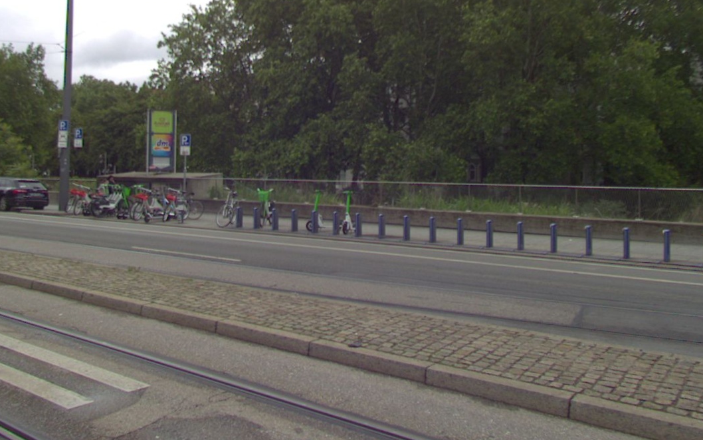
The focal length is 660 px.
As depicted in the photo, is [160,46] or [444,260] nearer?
[444,260]

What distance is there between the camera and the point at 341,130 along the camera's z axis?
155ft

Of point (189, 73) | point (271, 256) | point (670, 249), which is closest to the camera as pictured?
point (271, 256)

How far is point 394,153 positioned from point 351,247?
2923cm

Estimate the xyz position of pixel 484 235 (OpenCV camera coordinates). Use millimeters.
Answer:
(3544, 389, 18832)

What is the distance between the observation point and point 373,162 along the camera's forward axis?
44.4 m

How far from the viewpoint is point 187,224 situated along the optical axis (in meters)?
21.3

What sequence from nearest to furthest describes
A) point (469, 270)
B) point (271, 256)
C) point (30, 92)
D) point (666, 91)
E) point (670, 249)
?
point (469, 270) < point (271, 256) < point (670, 249) < point (666, 91) < point (30, 92)

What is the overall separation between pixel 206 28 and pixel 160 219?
130 ft

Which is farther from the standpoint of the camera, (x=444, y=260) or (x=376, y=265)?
(x=444, y=260)

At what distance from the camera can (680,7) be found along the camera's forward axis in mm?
53113

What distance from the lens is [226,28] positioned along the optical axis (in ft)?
198

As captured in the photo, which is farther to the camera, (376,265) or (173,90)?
(173,90)

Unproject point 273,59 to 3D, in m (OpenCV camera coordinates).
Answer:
(-6.04, -12.03, 50.18)

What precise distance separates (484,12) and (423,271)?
32.4 metres

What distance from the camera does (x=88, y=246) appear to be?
1289 cm

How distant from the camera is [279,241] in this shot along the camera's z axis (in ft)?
53.1

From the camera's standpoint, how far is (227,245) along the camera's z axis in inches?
566

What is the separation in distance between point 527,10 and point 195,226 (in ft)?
109

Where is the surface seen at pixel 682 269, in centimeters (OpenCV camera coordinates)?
(588, 82, 1300)

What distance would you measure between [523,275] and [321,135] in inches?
1448

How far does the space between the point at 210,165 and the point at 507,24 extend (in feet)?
88.9

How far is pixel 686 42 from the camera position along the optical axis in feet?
166
